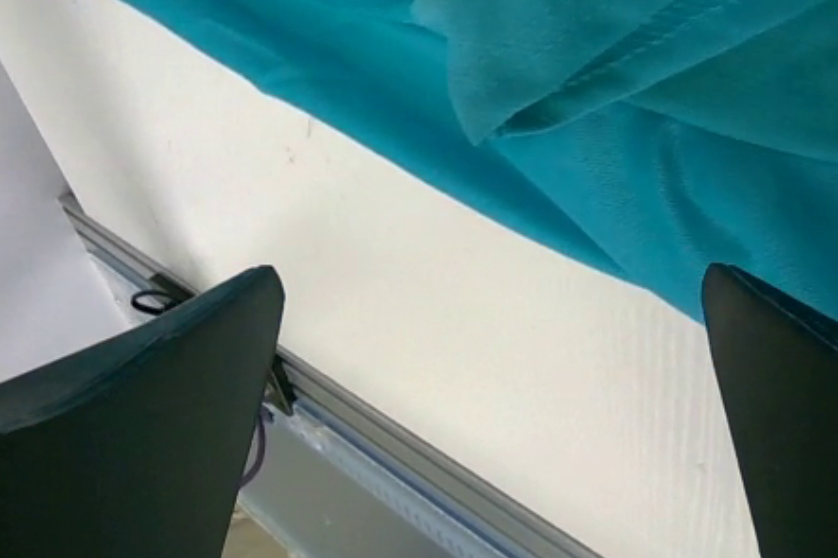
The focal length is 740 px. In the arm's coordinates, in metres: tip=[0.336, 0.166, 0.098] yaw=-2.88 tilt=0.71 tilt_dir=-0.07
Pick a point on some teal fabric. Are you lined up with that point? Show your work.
Teal fabric: pixel (689, 0)
Going straight down, the gripper lands at: (670, 125)
Offset right in the image ≈ 0.003 m
Offset up in the image ≈ 0.037 m
Image right, in the arm's axes = (cos(yaw), sin(yaw)) = (cos(-2.88), sin(-2.88)) = (-0.966, -0.259)
Image up, in the arm's axes = (-sin(yaw), cos(yaw)) = (0.259, -0.966)
Move = offset right × image right + offset up × image up = 0.003 × (-0.966, -0.259) + 0.037 × (0.259, -0.966) = (0.007, -0.037) m
New position = tip + move = (0.336, 0.166) + (0.007, -0.037) = (0.343, 0.129) m
Length of the move = √(0.007² + (-0.037)²) = 0.038 m
Lined up (within 0.02 m)? 0.038 ≥ 0.02, so no
